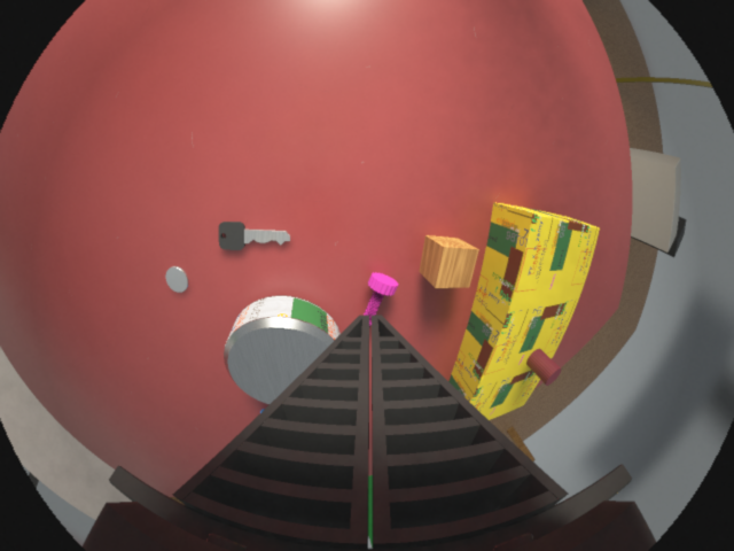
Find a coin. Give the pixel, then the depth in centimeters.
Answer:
(177,279), 13.9 centimeters

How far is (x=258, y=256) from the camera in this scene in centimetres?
14.8

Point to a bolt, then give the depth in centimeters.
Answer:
(382, 288), 15.5 centimeters

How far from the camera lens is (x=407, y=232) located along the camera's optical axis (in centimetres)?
16.3

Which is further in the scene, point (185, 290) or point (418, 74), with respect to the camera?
point (185, 290)

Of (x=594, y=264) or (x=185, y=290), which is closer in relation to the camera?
(x=185, y=290)

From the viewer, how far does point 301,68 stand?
0.348 feet

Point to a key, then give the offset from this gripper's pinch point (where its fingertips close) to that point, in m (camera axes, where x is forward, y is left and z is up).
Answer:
(244,235), offset (0.037, 0.078, 0.049)

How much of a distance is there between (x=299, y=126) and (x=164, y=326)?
18.5cm

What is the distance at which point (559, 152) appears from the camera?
0.518 feet

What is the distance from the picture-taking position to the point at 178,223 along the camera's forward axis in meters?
0.126

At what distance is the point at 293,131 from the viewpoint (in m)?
0.122

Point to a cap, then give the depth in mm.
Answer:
(544, 366), 169 mm

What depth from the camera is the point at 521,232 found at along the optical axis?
0.459ft

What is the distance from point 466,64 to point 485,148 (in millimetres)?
66

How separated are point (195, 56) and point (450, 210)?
0.209m

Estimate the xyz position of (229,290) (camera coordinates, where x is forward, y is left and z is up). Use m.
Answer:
(0.153, 0.096, -0.011)

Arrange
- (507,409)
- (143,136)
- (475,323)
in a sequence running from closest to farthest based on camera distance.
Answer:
1. (143,136)
2. (475,323)
3. (507,409)

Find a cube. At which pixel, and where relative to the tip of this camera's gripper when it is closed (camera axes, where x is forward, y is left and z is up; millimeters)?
[447, 262], offset (44, -49, 33)

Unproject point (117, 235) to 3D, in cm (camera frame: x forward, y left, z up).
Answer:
(11.5, 18.9, 3.0)

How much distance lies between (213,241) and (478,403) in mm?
264

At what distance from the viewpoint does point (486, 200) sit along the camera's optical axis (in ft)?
0.539

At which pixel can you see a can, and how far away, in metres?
(275, 343), 0.136 metres
